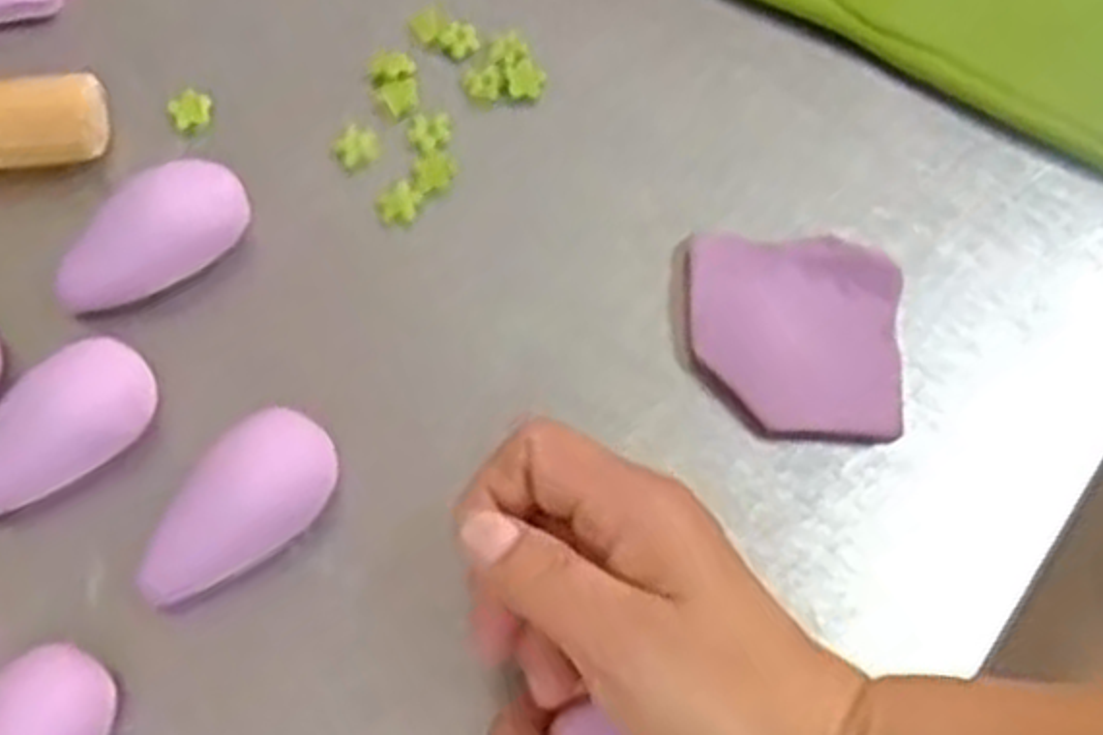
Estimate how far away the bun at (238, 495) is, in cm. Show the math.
Edges: (146, 600), (320, 426)
Real span ≈ 7.8 cm
Span in pixels = √((320 − 146)² + (600 − 426)²) = 246 px
Focal length ≈ 1420 px
Depth = focal length × real span ÷ span in pixels = 1420 × 7.8 ÷ 246 = 45.0 cm
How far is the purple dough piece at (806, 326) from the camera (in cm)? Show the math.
Edges: (686, 338), (898, 338)
Real span ≈ 7.3 cm
Span in pixels = 898 − 686 = 212 px
Depth = focal length × real span ÷ span in pixels = 1420 × 7.3 ÷ 212 = 48.9 cm
